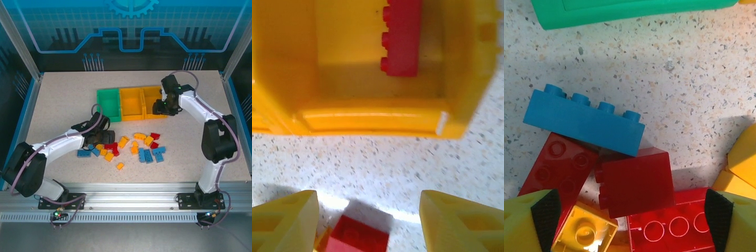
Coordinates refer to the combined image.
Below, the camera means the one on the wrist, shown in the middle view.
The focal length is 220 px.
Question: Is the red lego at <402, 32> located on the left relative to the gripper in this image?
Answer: No.

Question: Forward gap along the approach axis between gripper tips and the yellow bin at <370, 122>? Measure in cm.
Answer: The yellow bin at <370, 122>: 6.0 cm.

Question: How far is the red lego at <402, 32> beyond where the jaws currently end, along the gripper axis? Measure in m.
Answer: 0.078 m in the pointing direction.

